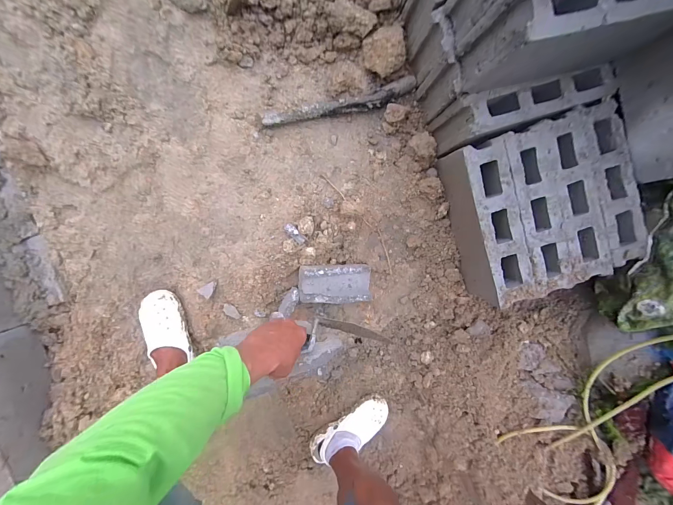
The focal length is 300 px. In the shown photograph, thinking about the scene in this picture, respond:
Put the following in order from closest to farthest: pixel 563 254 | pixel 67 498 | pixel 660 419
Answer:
1. pixel 67 498
2. pixel 563 254
3. pixel 660 419

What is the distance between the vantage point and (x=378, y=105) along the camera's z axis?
0.84m

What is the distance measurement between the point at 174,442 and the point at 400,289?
0.74 m

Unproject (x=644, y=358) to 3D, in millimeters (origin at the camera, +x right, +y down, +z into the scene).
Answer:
(907, 310, 872)

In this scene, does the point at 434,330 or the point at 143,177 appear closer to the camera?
the point at 143,177

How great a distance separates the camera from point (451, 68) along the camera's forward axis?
68.0cm

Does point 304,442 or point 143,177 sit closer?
point 143,177

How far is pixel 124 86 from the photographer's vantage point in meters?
0.77

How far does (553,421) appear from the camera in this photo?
99.2 centimetres

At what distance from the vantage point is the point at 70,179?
80.0 centimetres

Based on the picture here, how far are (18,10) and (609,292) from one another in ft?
5.62

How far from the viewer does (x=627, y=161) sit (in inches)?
28.29

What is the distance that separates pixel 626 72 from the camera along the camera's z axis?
677 mm

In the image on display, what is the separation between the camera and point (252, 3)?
0.78 m

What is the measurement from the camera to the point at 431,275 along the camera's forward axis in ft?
2.99

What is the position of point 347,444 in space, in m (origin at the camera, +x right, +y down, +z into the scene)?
(0.033, 0.547, 0.859)

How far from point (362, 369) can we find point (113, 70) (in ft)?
3.53

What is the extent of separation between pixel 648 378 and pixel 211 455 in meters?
1.31

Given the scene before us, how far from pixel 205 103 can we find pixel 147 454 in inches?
31.43

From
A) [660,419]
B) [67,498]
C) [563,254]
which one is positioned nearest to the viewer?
[67,498]

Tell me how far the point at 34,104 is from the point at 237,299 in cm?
73.3

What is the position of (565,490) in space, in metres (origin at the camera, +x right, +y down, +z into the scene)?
(0.839, 0.869, 1.093)

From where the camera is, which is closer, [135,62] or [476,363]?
[135,62]
